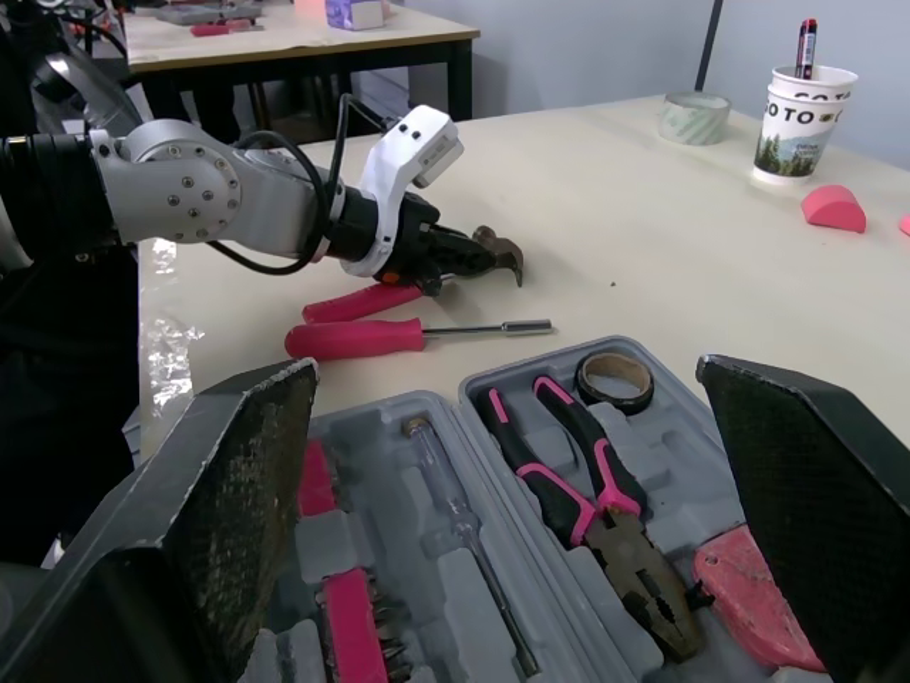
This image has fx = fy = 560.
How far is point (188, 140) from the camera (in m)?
0.28
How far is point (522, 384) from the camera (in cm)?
31.5
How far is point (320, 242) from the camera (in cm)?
34.9
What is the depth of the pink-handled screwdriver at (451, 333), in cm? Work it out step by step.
Actual size: about 17.3 cm
Edge pixels: (285, 344), (551, 327)
Size in the image = sqrt((551 - 285)^2 + (344 - 327)^2) = 267 px
Depth = focal length * actual size / size in the image = 560 * 17.3 / 267 = 36.3 cm
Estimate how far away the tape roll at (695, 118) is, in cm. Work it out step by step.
Actual size: about 7.8 cm
Edge pixels: (660, 113), (726, 124)
Size in the image = sqrt((726 - 660)^2 + (124 - 113)^2) = 67 px
Depth = focal length * actual size / size in the image = 560 * 7.8 / 67 = 65.2 cm
